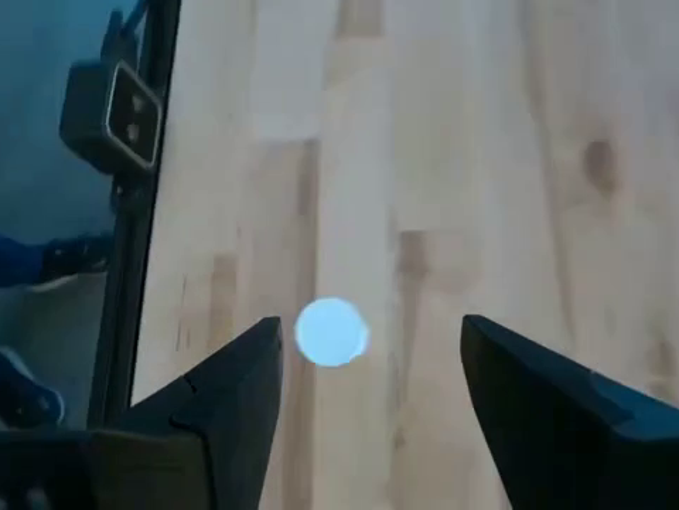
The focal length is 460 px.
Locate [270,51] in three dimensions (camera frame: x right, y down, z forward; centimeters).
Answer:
(-4.3, -12.7, 28.6)

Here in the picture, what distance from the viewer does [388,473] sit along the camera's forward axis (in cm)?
21.7

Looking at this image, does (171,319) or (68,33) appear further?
(68,33)

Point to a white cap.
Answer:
(330, 333)

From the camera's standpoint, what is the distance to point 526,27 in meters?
0.28

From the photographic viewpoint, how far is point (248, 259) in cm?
25.0

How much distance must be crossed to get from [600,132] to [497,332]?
0.21m

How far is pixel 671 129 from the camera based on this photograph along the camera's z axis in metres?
0.26

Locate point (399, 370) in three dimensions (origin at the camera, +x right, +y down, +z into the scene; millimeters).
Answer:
(30, 58, 230)

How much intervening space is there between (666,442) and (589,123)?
0.829 ft

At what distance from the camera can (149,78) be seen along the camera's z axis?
283 mm

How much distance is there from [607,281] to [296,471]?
0.18 metres

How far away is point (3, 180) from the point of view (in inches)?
47.78

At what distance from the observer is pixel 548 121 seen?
26.1 centimetres

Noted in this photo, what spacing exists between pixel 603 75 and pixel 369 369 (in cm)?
21.6

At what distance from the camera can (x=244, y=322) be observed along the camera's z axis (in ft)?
0.79

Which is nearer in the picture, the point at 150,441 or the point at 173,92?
the point at 150,441

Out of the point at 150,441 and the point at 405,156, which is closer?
the point at 150,441
